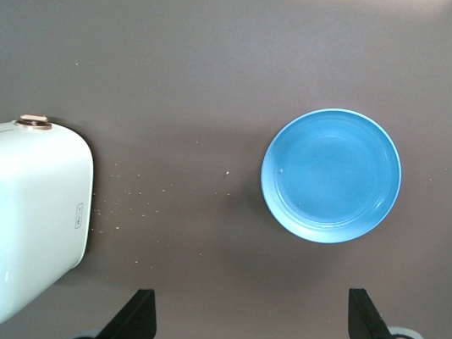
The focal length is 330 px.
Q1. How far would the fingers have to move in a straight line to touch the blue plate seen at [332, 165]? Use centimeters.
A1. about 33.9 centimeters

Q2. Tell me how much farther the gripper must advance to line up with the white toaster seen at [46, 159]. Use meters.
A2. about 0.225 meters

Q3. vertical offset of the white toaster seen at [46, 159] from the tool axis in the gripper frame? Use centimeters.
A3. 5.7 centimeters up

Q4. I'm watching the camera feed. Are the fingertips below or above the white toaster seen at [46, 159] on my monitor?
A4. below

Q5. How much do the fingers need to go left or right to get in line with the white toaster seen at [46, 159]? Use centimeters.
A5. 25.9 centimeters to the left

